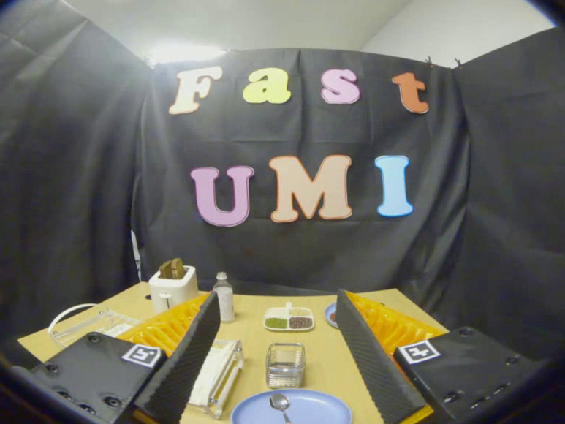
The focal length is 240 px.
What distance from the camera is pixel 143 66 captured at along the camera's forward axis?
97.7cm

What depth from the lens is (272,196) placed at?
1.006 meters

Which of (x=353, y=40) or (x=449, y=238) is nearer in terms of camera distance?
(x=449, y=238)

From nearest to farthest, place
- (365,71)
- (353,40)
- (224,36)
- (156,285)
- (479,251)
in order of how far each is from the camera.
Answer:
(156,285), (479,251), (365,71), (224,36), (353,40)

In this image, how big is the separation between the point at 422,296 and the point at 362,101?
3.571ft

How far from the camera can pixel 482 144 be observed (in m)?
0.799

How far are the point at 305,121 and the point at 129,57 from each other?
44.37 inches

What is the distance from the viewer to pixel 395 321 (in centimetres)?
9.7

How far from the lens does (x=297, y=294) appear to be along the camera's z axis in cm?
99.8

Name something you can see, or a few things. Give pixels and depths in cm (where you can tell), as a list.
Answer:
- small blue dish (327, 313): 69.7 cm
- white toaster (172, 287): 58.9 cm
- spoon (281, 405)
- small wire basket (285, 365)
- blue plate (314, 417)
- wooden table (321, 360): 47.6 cm

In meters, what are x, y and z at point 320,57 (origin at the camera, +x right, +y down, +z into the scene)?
(0.206, -0.949, 1.015)

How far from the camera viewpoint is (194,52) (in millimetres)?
1109

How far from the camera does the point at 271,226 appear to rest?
1.005 m

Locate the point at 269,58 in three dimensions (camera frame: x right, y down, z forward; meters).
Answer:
(-0.072, -0.951, 1.037)

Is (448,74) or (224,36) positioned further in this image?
(224,36)

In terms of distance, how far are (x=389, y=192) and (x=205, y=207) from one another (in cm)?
81.7

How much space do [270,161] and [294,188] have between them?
0.171 metres

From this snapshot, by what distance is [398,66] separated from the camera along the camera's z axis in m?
0.979
